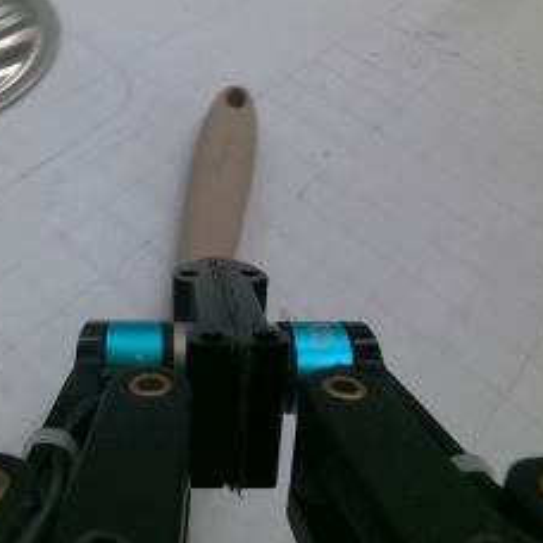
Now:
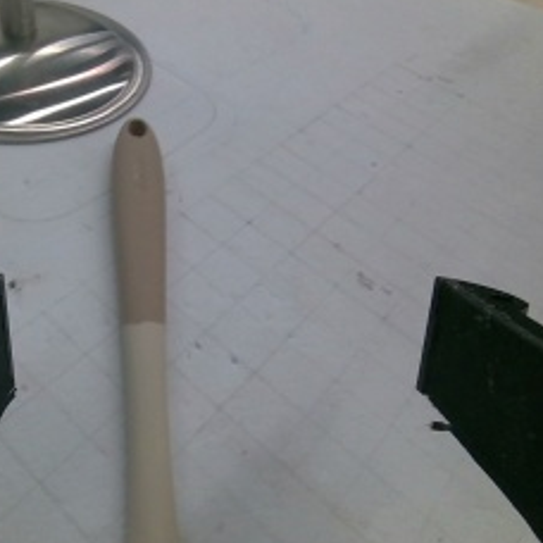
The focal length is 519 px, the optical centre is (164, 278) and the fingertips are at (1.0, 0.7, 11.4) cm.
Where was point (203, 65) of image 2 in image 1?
[125, 33]
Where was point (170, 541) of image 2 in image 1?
out of view
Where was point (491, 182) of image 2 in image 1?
[481, 172]
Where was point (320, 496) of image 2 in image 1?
out of view
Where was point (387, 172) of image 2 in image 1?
[342, 164]
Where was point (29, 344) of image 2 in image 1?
out of view
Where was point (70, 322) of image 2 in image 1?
out of view
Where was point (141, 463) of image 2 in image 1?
out of view
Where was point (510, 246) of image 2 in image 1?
[496, 263]
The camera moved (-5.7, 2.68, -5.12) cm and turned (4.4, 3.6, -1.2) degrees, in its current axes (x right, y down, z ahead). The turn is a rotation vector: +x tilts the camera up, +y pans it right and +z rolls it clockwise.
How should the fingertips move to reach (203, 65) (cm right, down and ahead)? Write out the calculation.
Same point in image 1: (125, 33)
Lens distortion: small
With the camera's turn undone = (125, 33) rotated by (-4.4, -3.6, 1.2) degrees = (98, 78)
Shift in x = 98 − 203 = -105 px
Pixels from centre = 98 − 164 = -66 px
Depth = (focal length × move right − pixels from centre × move ahead) / shift = (519 × (-5.7) − (-66) × (-5.12)) / (-105) = (-2958.3 − 337.92) / (-105) = -3296.22 / (-105) = 31.4 cm
Right of the camera = (x − centre x) × depth / focal length = (203 − 164) × 31.4 / 519 = 2.4 cm
Down from the camera = (y − centre y) × depth / focal length = (65 − 278) × 31.4 / 519 = -12.9 cm
From the fingertips = (right, down, depth) − fingertips = (2.4, -12.9, 31.4) − (1.0, 0.7, 11.4) = (1.4, -13.6, 20.0) cm
Is that point where the fingertips would close? no
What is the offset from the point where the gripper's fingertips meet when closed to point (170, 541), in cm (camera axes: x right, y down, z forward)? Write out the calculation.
Same point in image 1: out of view, so can't triangulate
Depth ≈ 15.2 cm
Right of the camera = (x − centre x) × depth / focal length = (170 − 164) × 15.2 / 519 = 0.2 cm
Down from the camera = (y − centre y) × depth / focal length = (541 − 278) × 15.2 / 519 = 7.7 cm
From the fingertips = (right, down, depth) − fingertips = (0.2, 7.7, 15.2) − (1.0, 0.7, 11.4) = (-0.8, 7.0, 3.8) cm
Is that point where the fingertips would close? no
